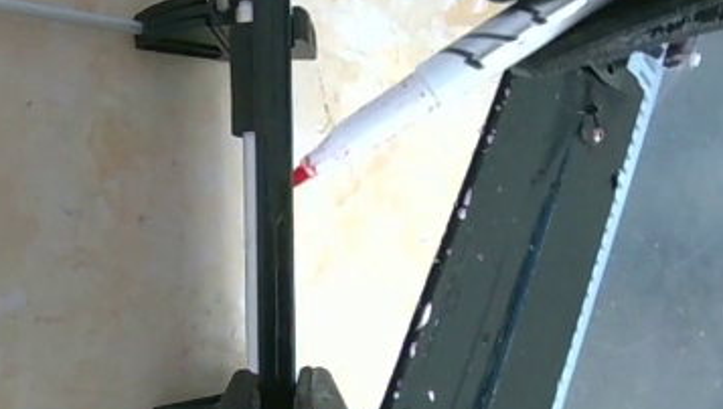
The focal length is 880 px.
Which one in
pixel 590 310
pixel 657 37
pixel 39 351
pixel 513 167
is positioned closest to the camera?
pixel 657 37

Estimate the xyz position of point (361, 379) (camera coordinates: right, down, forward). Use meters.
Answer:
(-0.001, 0.081, 0.402)

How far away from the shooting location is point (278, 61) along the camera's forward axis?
0.133 m

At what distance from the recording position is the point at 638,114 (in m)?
0.577

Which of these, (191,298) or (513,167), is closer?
(191,298)

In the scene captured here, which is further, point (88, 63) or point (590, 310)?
point (590, 310)

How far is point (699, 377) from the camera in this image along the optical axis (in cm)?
62.2

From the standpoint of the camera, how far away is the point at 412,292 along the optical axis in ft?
1.403

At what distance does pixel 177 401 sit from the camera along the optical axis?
33.0cm

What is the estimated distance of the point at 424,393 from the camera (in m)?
0.429

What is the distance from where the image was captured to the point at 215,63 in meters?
0.352

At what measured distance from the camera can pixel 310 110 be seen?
388 millimetres

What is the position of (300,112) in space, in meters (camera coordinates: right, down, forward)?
(-0.027, -0.039, 0.384)

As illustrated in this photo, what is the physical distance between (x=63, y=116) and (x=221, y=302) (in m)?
0.096

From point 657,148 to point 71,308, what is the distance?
16.47 inches

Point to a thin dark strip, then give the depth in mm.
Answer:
(270, 96), 132 mm

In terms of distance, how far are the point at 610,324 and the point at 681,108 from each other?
168mm

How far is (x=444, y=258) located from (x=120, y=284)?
0.184m
